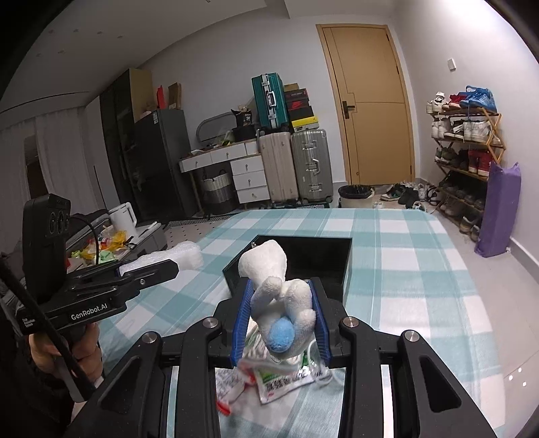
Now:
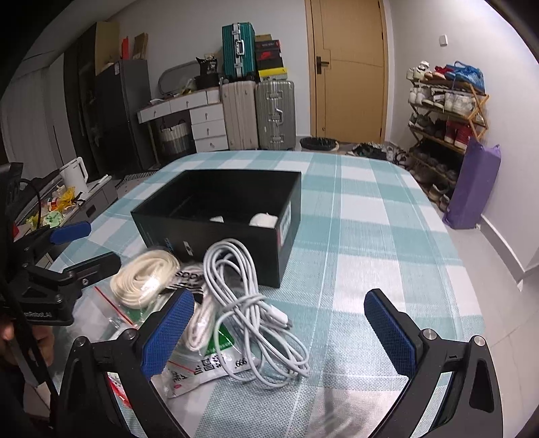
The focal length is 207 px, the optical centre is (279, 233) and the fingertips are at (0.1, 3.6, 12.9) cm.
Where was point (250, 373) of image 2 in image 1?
[328, 378]
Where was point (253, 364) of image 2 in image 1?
[328, 373]
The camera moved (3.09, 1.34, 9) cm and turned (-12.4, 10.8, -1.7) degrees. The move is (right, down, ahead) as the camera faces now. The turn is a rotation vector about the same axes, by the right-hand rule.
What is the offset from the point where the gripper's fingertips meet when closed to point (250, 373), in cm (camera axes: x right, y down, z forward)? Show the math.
In image 1: (328, 378)
Lens distortion: too large to triangulate
Estimated depth ≈ 13.5 cm
Right of the camera ≈ -2.3 cm
Down from the camera ≈ 11.1 cm
Offset = (right, down, depth) - fingertips = (-2.3, 11.1, 13.5) - (0.1, 3.6, 12.9) = (-2.4, 7.5, 0.6) cm
Between the fingers? no
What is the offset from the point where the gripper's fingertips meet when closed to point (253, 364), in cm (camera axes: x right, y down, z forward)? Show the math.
In image 1: (328, 373)
Lens distortion: too large to triangulate
Estimated depth ≈ 11.0 cm
Right of the camera ≈ -1.7 cm
Down from the camera ≈ 8.2 cm
Offset = (right, down, depth) - fingertips = (-1.7, 8.2, 11.0) - (0.1, 3.6, 12.9) = (-1.8, 4.6, -1.9) cm
Between the fingers? no
